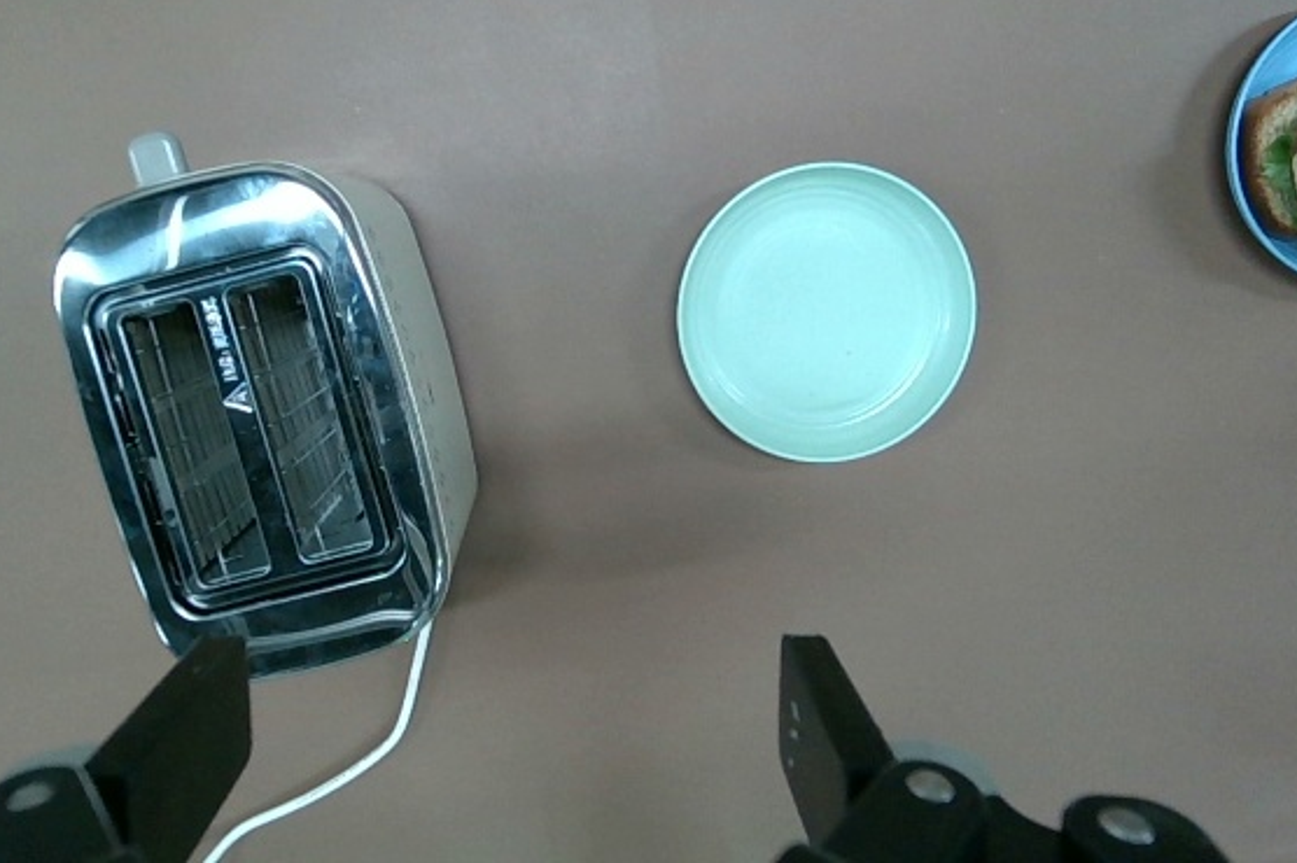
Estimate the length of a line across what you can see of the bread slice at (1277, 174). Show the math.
Actual size ≈ 9.4 cm
Edges: (1277, 89), (1277, 232)
Size in pixels = 232 - 89 = 143 px
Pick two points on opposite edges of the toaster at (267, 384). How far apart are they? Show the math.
Actual size ≈ 24.3 cm
Edges: (210, 171), (340, 658)
Size in pixels = √((340 - 210)² + (658 - 171)²) = 504 px
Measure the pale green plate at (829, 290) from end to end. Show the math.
Actual size ≈ 19.8 cm
Edges: (826, 164), (826, 460)
Size in pixels = 460 - 164 = 296 px
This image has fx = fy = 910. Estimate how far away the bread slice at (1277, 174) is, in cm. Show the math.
Distance = focal length × actual size / size in pixels = 910 × 9.4 / 143 = 59.8 cm
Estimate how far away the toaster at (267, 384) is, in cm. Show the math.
Distance = focal length × actual size / size in pixels = 910 × 24.3 / 504 = 43.9 cm
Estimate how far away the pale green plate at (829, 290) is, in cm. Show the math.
Distance = focal length × actual size / size in pixels = 910 × 19.8 / 296 = 60.9 cm
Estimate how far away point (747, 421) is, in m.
0.61
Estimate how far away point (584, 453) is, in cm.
62.3
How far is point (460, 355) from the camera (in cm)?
61.5
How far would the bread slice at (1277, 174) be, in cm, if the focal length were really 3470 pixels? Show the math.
Distance = focal length × actual size / size in pixels = 3470 × 9.4 / 143 = 228.1 cm
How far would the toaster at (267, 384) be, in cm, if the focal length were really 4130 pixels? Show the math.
Distance = focal length × actual size / size in pixels = 4130 × 24.3 / 504 = 199.1 cm
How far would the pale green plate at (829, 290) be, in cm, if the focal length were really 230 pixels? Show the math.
Distance = focal length × actual size / size in pixels = 230 × 19.8 / 296 = 15.4 cm
